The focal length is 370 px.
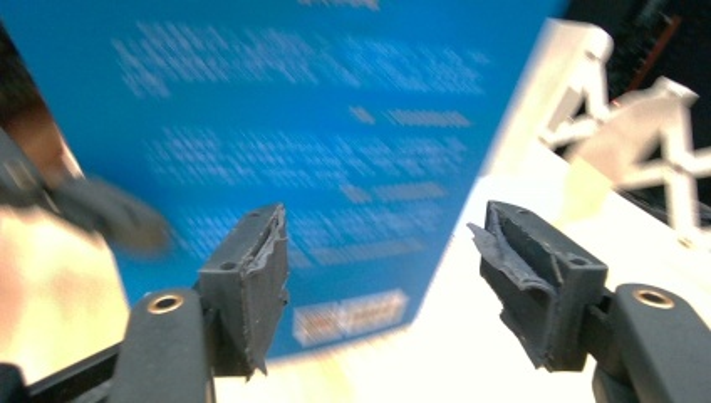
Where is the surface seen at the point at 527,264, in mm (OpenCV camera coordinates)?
(37, 14, 79)

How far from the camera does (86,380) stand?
6.1 centimetres

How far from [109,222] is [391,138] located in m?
0.109

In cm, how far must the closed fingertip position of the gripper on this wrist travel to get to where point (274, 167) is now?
5.5

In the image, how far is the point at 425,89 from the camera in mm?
145

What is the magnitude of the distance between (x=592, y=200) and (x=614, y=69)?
1.762 meters

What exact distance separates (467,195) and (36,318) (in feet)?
0.879

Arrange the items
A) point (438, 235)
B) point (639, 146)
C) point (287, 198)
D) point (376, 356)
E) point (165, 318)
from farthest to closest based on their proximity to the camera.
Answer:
point (639, 146), point (376, 356), point (438, 235), point (287, 198), point (165, 318)

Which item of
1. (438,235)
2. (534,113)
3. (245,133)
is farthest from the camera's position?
(534,113)

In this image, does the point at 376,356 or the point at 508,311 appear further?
the point at 376,356

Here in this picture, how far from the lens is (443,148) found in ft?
0.545

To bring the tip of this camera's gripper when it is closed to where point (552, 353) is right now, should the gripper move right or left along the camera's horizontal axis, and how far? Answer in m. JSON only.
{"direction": "right", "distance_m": 0.030}

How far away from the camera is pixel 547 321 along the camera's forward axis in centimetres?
6.9

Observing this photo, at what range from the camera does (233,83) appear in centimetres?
12.1

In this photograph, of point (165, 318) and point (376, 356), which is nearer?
point (165, 318)

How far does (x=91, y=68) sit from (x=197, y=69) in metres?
0.028

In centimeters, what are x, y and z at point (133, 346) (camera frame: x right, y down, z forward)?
(-3.5, 2.3, 5.8)

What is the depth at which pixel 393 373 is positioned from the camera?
231 mm

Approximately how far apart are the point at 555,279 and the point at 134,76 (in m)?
0.124

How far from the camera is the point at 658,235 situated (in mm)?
388

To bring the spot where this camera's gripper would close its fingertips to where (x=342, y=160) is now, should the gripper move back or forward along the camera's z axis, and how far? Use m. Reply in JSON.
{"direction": "forward", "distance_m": 0.040}

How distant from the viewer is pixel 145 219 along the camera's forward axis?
12.7 centimetres

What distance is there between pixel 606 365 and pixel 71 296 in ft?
0.953

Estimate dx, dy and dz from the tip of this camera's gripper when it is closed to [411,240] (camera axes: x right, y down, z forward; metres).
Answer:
(0.022, 0.015, 0.085)

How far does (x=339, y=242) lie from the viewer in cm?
17.9

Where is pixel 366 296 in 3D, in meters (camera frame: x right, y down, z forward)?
(0.007, 0.056, 0.213)

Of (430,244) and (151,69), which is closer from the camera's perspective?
(151,69)
